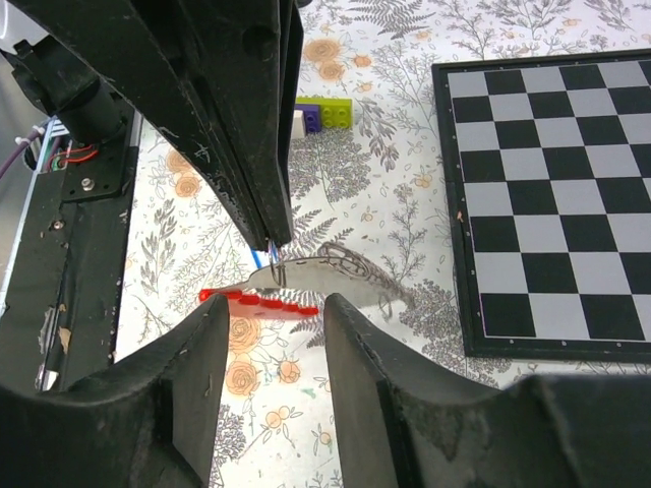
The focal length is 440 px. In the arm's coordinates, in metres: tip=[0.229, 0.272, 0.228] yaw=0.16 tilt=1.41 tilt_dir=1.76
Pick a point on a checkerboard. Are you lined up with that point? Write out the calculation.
Checkerboard: at (574, 131)
Spot straight below the gripper: (322, 414)
Gap right in the picture ≈ 0.244 m
Gap up in the picture ≈ 0.236 m
Picture right, in the arm's axes = (cos(yaw), sin(yaw)) = (cos(0.16), sin(0.16)) = (0.987, 0.159)
Picture up, in the arm's axes = (-sin(yaw), cos(yaw)) = (-0.159, 0.987)
Move = gap right × picture right + gap up × picture up = 0.244 × (0.987, 0.159) + 0.236 × (-0.159, 0.987) = (0.203, 0.272) m
Goal = tip + move = (0.229, 0.272) + (0.203, 0.272) = (0.432, 0.544) m
Length of the move = √(0.203² + 0.272²) = 0.339 m
Lined up (within 0.02 m)? 0.339 ≥ 0.02, so no
